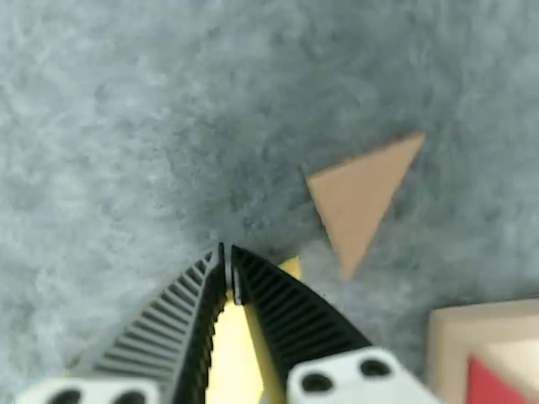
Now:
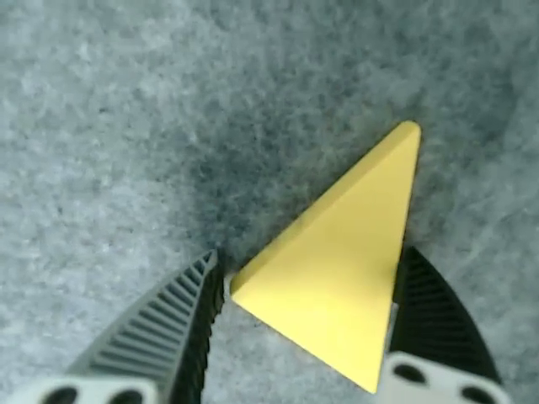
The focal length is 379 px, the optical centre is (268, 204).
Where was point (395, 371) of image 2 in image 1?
on the gripper
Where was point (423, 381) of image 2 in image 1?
on the gripper
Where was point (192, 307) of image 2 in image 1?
on the gripper
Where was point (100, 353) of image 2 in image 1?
on the gripper
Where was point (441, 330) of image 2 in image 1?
on the gripper
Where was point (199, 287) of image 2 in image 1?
on the gripper
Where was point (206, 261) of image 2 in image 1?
on the gripper
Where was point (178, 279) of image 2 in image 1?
on the gripper
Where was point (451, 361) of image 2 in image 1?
on the gripper
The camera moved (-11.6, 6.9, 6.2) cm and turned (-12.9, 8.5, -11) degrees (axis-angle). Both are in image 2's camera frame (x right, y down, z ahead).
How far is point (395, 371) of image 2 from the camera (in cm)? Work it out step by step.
Match in image 1: it moves with the camera, so can't triangulate
Estimated depth ≈ 7.5 cm
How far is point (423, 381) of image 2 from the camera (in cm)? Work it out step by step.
Match in image 1: it moves with the camera, so can't triangulate
Estimated depth ≈ 7.3 cm
